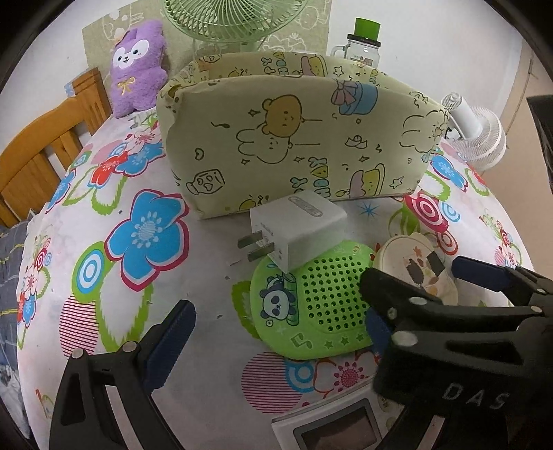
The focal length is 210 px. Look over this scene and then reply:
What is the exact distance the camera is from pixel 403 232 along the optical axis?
0.507ft

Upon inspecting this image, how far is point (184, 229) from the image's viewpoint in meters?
0.148

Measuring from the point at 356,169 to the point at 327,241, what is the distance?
56 mm

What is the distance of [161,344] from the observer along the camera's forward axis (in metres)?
0.069

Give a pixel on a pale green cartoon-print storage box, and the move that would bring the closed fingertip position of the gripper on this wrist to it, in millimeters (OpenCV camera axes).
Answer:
(294, 138), offset (8, -90, -27)

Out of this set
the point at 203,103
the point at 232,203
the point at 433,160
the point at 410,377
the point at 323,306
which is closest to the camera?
the point at 410,377

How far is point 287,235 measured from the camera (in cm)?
10.8

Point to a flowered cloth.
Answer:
(145,238)

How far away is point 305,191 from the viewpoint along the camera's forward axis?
136mm

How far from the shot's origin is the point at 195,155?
100 millimetres

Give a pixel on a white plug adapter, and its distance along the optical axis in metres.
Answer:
(297, 230), 0.111 metres

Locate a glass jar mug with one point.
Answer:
(363, 45)

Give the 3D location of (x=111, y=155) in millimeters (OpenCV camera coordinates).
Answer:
(-238, -123, 212)

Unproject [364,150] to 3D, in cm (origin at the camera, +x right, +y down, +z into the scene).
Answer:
(5.4, -5.8, 11.8)

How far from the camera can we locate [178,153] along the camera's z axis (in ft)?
0.314

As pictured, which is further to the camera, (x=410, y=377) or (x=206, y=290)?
(x=206, y=290)

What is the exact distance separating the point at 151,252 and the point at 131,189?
3.56 inches

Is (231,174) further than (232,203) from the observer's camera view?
No

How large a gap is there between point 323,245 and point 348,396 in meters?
0.085

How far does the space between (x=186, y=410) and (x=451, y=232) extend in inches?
10.15

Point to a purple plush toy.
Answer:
[138, 65]

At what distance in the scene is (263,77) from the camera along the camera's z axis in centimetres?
7.4

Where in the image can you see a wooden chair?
(41, 155)
